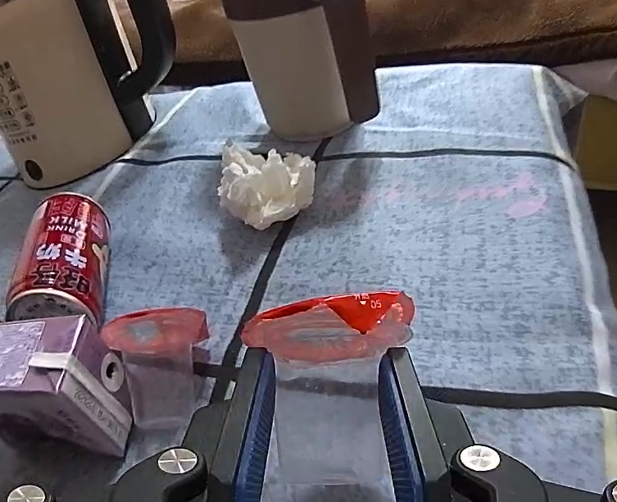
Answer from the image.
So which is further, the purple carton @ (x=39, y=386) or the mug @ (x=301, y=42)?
mug
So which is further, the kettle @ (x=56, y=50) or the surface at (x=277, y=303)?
kettle @ (x=56, y=50)
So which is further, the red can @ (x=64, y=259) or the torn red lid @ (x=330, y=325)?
red can
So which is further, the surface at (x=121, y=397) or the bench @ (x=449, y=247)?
bench @ (x=449, y=247)
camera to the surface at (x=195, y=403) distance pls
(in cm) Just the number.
20.2
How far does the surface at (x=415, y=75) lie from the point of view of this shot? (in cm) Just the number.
38.4
